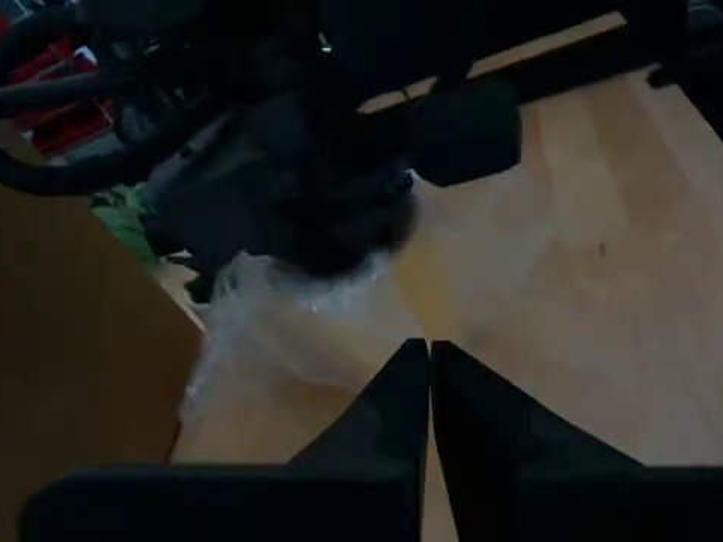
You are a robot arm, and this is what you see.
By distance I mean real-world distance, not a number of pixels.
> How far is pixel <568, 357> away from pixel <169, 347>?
11.0 inches
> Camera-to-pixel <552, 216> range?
14.1 inches
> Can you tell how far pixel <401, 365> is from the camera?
3.5 inches
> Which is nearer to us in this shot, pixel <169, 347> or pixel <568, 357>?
pixel <568, 357>
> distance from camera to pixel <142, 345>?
13.6 inches
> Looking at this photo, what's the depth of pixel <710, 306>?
9.8 inches
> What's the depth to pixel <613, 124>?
16.3 inches
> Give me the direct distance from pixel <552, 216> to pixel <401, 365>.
12.0 inches
